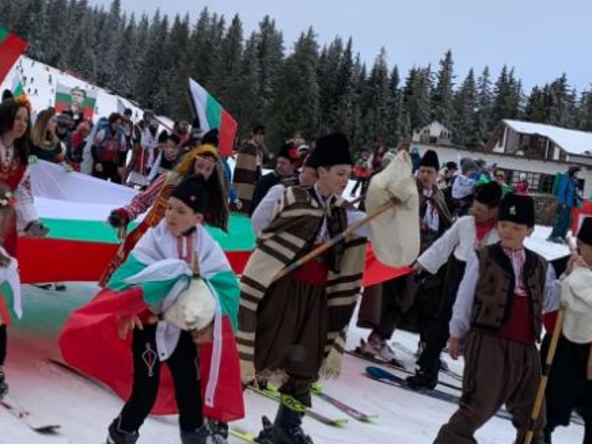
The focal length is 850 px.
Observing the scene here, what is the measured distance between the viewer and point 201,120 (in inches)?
275

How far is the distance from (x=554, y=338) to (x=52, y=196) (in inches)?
187

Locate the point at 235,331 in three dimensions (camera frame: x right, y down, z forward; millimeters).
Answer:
(-336, 610, 4694)

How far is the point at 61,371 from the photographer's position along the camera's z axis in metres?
6.46

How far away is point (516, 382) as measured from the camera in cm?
532

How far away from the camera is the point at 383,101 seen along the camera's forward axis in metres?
73.4

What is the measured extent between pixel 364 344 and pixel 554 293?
3991 mm

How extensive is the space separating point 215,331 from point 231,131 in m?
2.94

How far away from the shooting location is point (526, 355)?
5358 mm

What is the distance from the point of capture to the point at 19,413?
17.3 ft

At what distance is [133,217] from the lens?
5.95 metres

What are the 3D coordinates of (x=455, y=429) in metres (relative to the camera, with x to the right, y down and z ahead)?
(0.94, 1.24, 5.20)

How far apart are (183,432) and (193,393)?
0.99 feet

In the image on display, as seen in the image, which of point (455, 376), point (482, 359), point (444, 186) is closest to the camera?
point (482, 359)

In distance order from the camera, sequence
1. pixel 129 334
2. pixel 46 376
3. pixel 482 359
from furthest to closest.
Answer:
pixel 46 376 > pixel 482 359 > pixel 129 334

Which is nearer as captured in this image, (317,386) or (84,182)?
(317,386)

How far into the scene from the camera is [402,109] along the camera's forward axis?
2967 inches

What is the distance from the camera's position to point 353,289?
5504 mm

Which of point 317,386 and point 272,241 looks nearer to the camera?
point 272,241

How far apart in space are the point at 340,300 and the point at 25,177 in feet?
7.11

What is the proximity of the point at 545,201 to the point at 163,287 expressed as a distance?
28122 millimetres

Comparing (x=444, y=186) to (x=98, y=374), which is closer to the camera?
(x=98, y=374)

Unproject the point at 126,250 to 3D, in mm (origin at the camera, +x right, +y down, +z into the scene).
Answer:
(-1123, 189, 5554)
